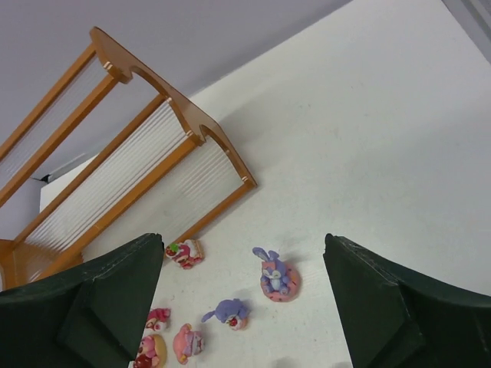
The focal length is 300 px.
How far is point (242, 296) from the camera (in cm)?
51.3
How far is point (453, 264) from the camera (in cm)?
38.5
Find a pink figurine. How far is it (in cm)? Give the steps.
Position in the image: (188, 344)
Endpoints: (175, 352), (199, 332)
Size in pixels = √((199 − 175)² + (352 − 332)²) = 31 px
Physical size ≈ 4.9 cm
Distance = focal length × physical size ÷ size in pixels = 300 × 4.9 ÷ 31 = 47.4 cm
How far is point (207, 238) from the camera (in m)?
0.581
